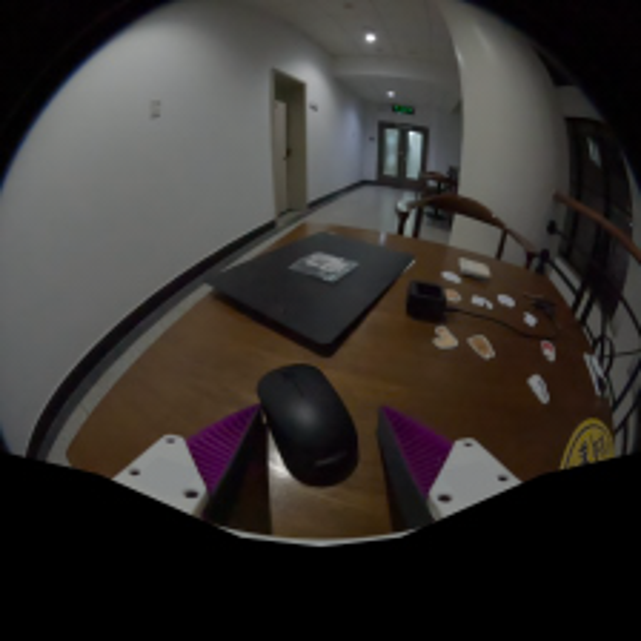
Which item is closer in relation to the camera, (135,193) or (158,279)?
(135,193)

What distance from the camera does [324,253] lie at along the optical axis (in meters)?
0.448

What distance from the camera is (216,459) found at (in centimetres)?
9.1

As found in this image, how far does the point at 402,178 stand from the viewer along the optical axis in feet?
18.860

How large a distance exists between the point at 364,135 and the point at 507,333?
713.9 centimetres

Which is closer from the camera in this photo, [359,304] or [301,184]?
[359,304]

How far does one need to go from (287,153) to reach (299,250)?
3.447 m

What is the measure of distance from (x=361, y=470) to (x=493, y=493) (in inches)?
4.96

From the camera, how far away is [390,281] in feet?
1.221

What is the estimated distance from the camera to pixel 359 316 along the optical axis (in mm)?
301

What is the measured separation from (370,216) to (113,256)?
3373 mm

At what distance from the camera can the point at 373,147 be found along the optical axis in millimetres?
5477

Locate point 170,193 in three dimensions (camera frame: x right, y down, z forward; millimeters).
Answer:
(-1104, -926, 1408)

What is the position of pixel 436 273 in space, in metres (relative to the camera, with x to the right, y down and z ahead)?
(0.211, -0.085, 0.419)

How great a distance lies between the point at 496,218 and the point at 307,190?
3046 millimetres

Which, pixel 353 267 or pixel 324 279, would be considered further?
pixel 353 267

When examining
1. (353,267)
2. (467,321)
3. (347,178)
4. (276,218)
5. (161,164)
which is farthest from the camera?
(347,178)

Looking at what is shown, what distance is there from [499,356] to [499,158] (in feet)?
4.597

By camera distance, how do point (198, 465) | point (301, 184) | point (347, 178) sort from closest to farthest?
point (198, 465), point (301, 184), point (347, 178)

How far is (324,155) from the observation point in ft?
11.915

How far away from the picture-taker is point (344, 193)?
16.469 feet

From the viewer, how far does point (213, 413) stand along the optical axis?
0.203 m

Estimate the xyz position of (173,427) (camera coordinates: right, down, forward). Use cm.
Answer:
(-13.6, 10.0, 18.5)
